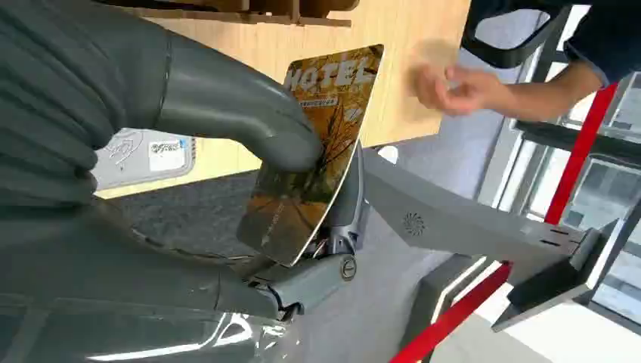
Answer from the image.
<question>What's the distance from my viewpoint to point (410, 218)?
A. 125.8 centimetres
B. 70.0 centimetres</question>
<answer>A</answer>
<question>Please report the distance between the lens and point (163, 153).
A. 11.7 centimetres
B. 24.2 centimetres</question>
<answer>B</answer>
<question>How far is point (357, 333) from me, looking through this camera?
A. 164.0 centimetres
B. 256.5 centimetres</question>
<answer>B</answer>
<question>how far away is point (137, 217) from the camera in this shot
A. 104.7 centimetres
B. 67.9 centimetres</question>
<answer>A</answer>
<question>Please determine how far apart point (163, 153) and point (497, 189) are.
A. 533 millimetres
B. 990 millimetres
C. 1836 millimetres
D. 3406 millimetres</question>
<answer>D</answer>
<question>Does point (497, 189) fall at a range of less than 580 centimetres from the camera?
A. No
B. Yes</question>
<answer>B</answer>
